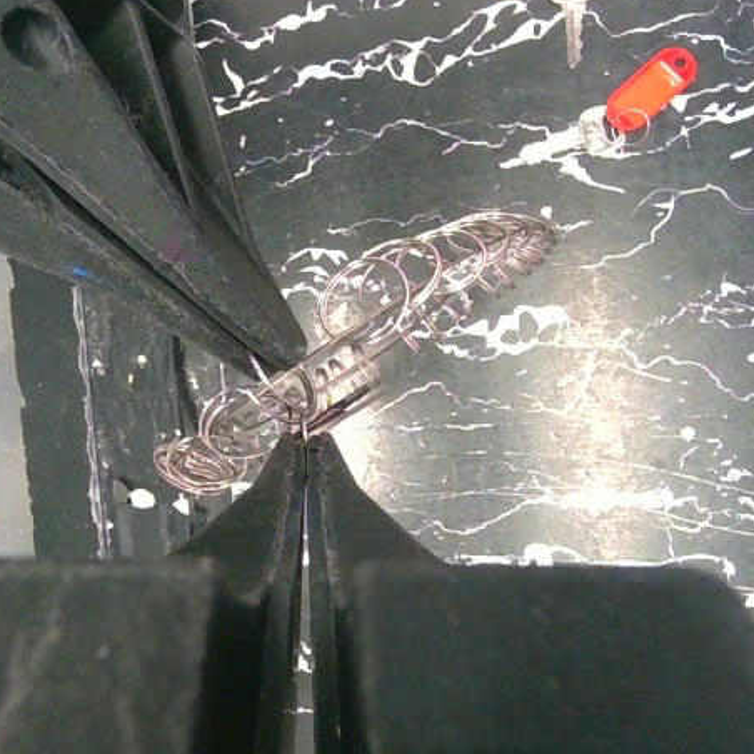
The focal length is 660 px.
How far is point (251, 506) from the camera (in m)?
0.10
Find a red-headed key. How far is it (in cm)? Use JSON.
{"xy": [648, 85], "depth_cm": 33.1}
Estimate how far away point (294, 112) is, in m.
0.39
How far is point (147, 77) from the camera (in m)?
0.13
